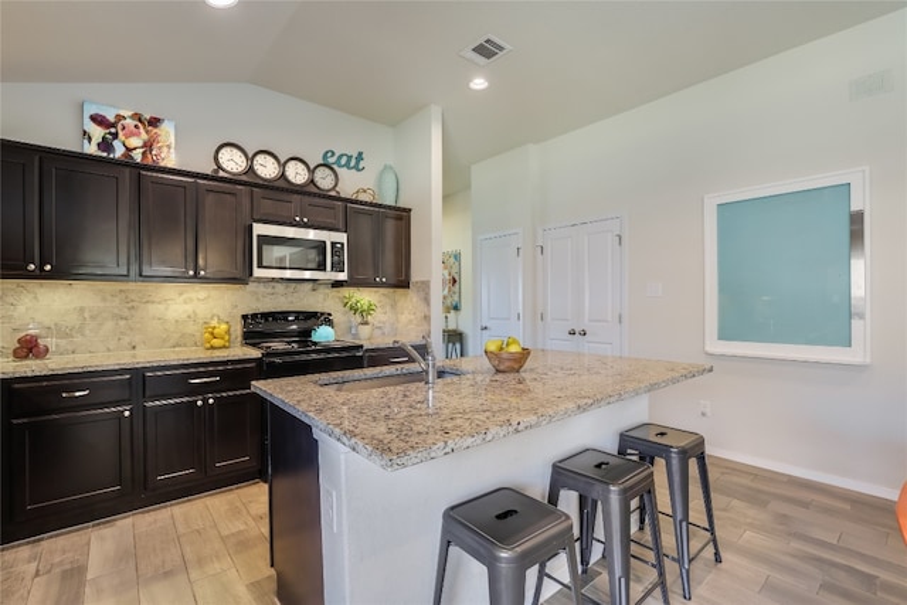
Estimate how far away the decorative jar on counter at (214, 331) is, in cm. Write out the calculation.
Edges: (216, 317), (216, 349)
Actual size ≈ 24.7 cm
Size in the image = 349 - 317 = 32 px
Focal length ≈ 420 px
Distance from the camera = focal length · actual size / size in the image = 420 · 24.7 / 32 = 324.2 cm
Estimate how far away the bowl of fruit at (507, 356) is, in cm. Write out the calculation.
Edges: (484, 353), (530, 353)
Actual size ≈ 22.3 cm
Size in the image = 530 - 484 = 46 px
Distance from the camera = focal length · actual size / size in the image = 420 · 22.3 / 46 = 203.6 cm
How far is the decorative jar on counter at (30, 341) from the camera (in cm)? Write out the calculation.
Edges: (13, 341), (54, 341)
Actual size ≈ 26.5 cm
Size in the image = 54 - 13 = 41 px
Distance from the camera = focal length · actual size / size in the image = 420 · 26.5 / 41 = 271.5 cm
